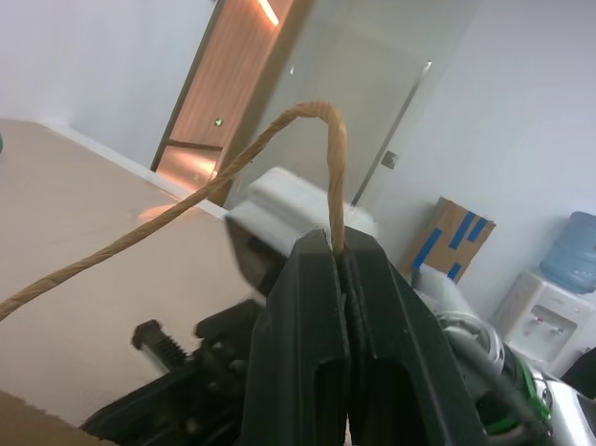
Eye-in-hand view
- shallower of point (208, 321) and point (504, 348): point (208, 321)
- point (320, 254) z-depth: 2.9 inches
- point (140, 24) observed depth: 33.9 inches
- point (328, 276) distance to camera: 2.7 inches
- nearest to cam (point (32, 415)|point (541, 393)): point (32, 415)
